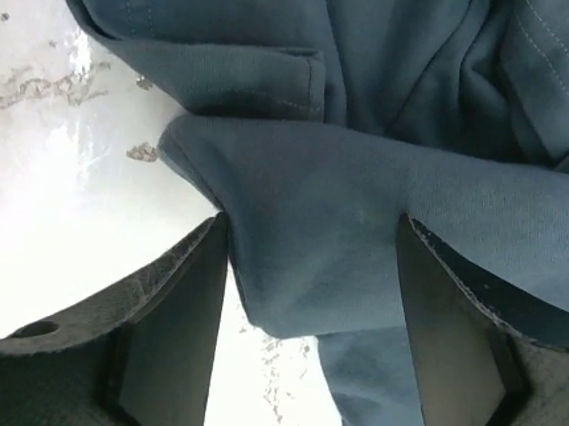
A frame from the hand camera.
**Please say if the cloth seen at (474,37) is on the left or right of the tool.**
Right.

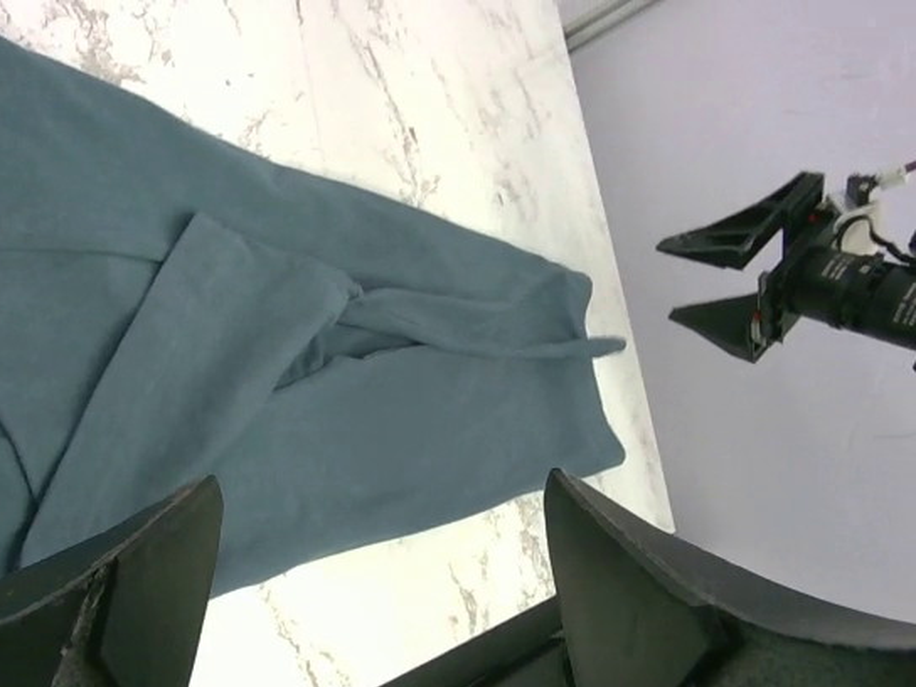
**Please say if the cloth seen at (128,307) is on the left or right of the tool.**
Left.

